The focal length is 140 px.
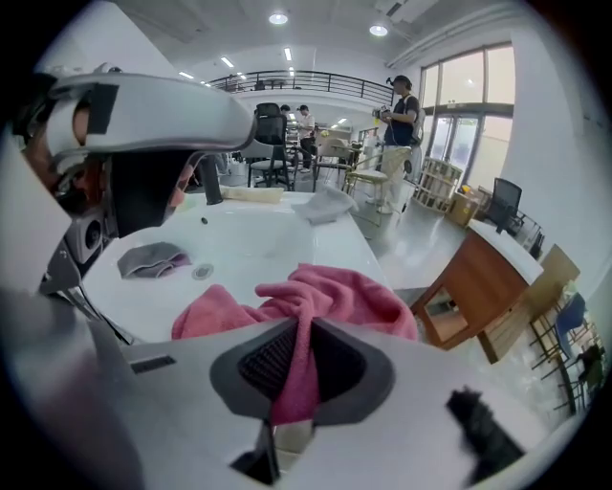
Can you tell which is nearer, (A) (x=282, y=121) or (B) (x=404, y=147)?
(B) (x=404, y=147)

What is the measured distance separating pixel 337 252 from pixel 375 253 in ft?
3.011

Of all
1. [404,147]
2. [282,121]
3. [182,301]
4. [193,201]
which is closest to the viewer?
[182,301]

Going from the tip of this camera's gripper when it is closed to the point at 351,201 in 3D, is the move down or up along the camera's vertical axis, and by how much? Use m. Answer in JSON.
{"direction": "up", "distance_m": 0.154}

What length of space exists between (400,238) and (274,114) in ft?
6.176

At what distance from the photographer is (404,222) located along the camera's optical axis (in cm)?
151.8

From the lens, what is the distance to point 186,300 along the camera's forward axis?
245 millimetres

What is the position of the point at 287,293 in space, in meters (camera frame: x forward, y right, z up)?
(0.111, -0.017, -0.037)

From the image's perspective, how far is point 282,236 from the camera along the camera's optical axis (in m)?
0.322

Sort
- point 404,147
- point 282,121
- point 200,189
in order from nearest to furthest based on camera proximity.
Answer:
point 404,147 < point 282,121 < point 200,189

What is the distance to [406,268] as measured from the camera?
88.9 centimetres

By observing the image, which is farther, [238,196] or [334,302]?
[238,196]

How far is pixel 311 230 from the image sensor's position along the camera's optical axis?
0.250m

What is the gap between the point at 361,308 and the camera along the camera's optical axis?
0.112m

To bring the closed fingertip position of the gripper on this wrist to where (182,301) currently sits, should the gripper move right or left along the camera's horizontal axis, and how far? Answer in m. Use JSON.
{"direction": "left", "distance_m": 0.265}

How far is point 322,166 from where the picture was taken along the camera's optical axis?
167.6 centimetres

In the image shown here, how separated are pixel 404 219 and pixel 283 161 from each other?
1549 millimetres

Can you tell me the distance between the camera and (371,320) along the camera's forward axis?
10.7cm

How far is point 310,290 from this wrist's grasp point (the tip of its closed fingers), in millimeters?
21

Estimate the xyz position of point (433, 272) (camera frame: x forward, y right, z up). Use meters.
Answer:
(0.873, 0.934, -0.189)

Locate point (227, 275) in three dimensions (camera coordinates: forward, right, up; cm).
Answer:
(30.8, -19.1, -6.6)

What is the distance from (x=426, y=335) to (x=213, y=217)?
4.418ft

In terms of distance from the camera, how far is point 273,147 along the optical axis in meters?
1.128

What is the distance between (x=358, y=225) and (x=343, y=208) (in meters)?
1.115

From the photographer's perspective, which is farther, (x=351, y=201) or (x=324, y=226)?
(x=351, y=201)

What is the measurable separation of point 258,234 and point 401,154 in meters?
1.074

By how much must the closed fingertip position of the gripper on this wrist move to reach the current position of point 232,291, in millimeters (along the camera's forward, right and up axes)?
(171, -154, -41)
